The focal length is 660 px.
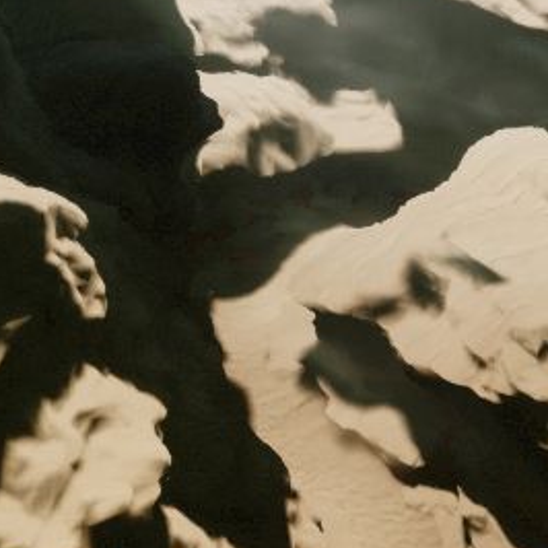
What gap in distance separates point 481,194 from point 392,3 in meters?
27.3

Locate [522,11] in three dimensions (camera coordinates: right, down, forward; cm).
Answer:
(1383, -1460, 3631)

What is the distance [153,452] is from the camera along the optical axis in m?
11.0

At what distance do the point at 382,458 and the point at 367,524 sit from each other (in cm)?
261

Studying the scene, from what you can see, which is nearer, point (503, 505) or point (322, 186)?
point (503, 505)

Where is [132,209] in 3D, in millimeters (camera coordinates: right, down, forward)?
(-4301, -2002, 20325)

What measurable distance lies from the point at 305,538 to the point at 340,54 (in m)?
40.5

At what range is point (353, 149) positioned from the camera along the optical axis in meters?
40.8

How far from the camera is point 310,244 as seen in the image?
35.9m

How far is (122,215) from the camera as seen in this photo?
20.1 metres

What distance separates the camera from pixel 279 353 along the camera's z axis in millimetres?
25471

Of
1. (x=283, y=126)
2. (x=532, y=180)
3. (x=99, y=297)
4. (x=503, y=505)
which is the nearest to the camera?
(x=99, y=297)

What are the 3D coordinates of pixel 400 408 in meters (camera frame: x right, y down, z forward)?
(4.30, 4.54, 22.14)

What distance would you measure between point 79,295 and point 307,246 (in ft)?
80.2

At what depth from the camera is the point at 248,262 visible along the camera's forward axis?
33.9 metres

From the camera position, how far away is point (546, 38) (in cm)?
3579

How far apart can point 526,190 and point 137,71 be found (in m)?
15.5

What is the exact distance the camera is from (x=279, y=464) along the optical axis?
16.1m

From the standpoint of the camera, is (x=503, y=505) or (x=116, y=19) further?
(x=116, y=19)

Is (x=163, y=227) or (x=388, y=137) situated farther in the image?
(x=388, y=137)

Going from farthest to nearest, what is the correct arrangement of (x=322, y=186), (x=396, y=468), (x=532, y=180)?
1. (x=322, y=186)
2. (x=532, y=180)
3. (x=396, y=468)

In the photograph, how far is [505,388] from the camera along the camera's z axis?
19041 millimetres

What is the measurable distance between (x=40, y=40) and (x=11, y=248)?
1643cm
